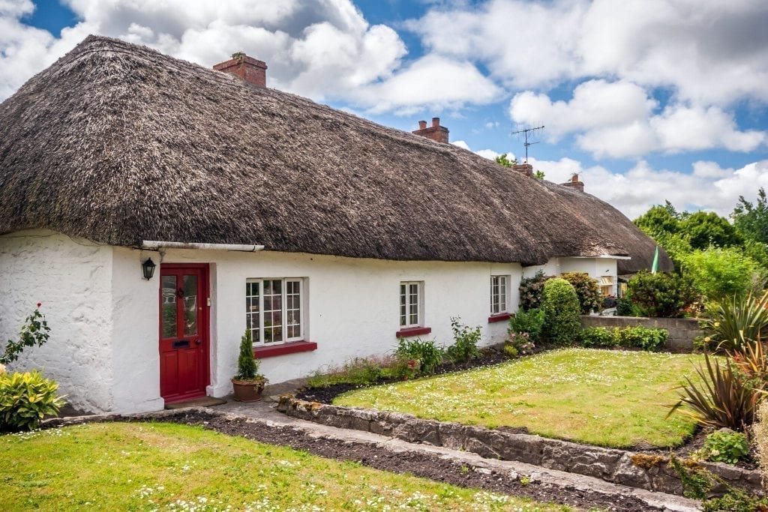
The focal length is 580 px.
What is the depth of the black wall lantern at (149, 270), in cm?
814.1
